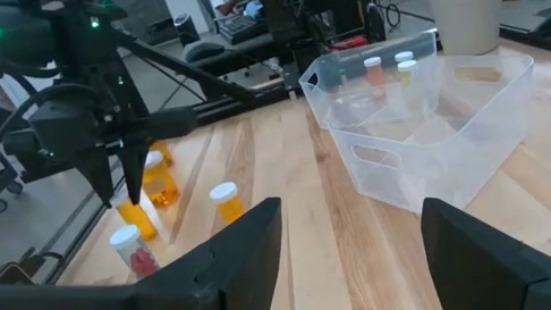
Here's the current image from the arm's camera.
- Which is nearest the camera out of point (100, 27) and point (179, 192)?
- Point (100, 27)
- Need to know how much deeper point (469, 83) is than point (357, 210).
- Approx. 6.6 centimetres
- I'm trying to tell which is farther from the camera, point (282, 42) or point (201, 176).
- Point (282, 42)
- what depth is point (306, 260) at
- Approx. 33.5 centimetres
